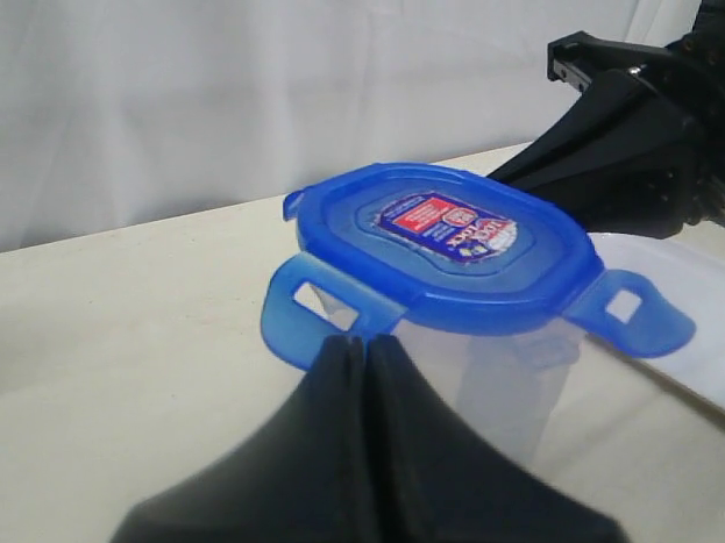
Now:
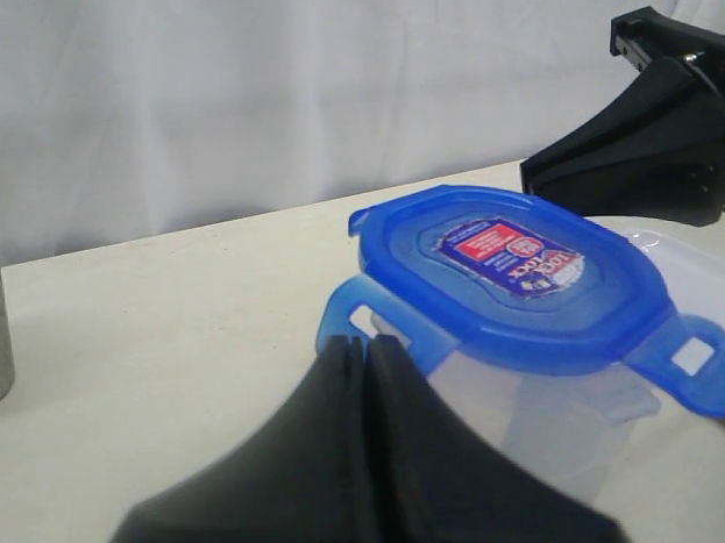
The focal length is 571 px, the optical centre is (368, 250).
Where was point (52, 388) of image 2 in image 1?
[14, 378]
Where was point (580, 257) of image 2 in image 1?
[512, 223]
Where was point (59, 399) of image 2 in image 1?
[21, 388]
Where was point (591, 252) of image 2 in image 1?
[523, 219]
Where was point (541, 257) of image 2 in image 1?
[476, 225]
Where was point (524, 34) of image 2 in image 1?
[490, 26]
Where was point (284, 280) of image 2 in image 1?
[252, 270]
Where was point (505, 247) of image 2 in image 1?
[441, 218]
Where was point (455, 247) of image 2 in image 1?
[393, 221]
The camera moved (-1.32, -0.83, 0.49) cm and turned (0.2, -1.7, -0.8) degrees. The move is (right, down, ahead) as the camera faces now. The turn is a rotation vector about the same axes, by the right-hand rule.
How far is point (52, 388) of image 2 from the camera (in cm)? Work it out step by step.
Same point in image 1: (14, 378)
Lens distortion: small
With the camera's turn undone = (14, 378) rotated by (-0.2, 1.7, 0.8) degrees = (35, 373)
Shift in x = 35 − 52 = -17 px
Pixels from centre = 35 − 368 = -333 px
Depth = (focal length × move right − pixels from centre × move ahead) ÷ shift = (571 × (-1.32) − (-333) × 0.49) ÷ (-17) = (-753.72 − (-163.17)) ÷ (-17) = -590.55 ÷ (-17) = 34.7 cm
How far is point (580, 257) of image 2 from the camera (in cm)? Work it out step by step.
Same point in image 1: (512, 223)
Lens distortion: small
With the camera's turn undone = (512, 223) rotated by (-0.2, 1.7, 0.8) degrees = (530, 227)
Shift in x = 530 − 580 = -50 px
Pixels from centre = 530 − 368 = 162 px
Depth = (focal length × move right − pixels from centre × move ahead) ÷ shift = (571 × (-1.32) − 162 × 0.49) ÷ (-50) = (-753.72 − 79.38) ÷ (-50) = -833.1 ÷ (-50) = 16.7 cm
